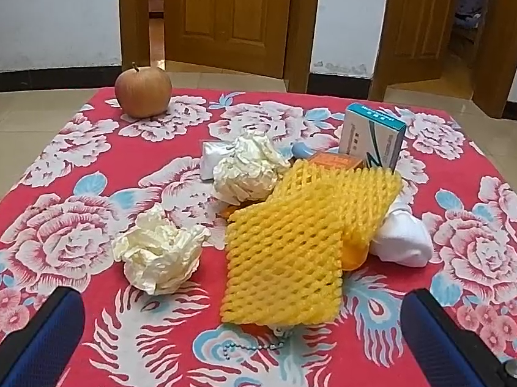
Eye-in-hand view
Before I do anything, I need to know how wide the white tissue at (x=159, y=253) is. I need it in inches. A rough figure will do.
2 in
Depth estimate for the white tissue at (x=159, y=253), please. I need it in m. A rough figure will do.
0.22 m
